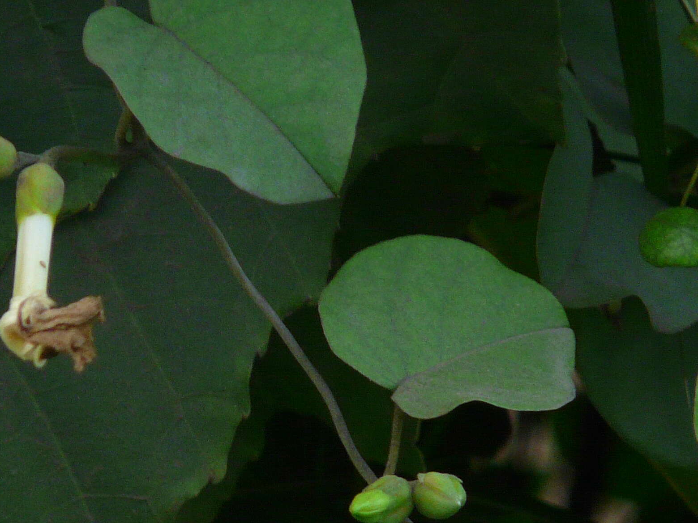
Roughly how far is the slender vine stem at [317, 380] from the heart-shaped green leaf at [447, 327] in the actual scene?
1.5 in.
